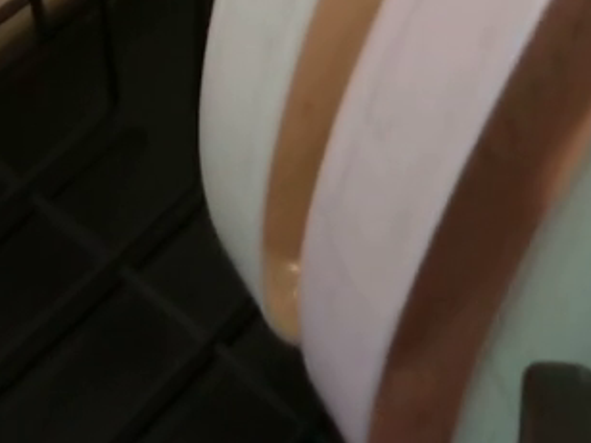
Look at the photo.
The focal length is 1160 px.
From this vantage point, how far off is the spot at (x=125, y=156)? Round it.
That's 0.29 m.
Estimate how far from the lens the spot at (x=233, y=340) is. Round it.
Close to 0.27 m.
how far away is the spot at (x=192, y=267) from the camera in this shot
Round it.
Maybe 0.28 m.
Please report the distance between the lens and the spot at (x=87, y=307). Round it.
The spot at (x=87, y=307) sits about 0.27 m away.
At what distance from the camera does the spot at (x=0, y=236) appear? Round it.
0.28 m or so.
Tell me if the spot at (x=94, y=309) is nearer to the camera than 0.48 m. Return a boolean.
True
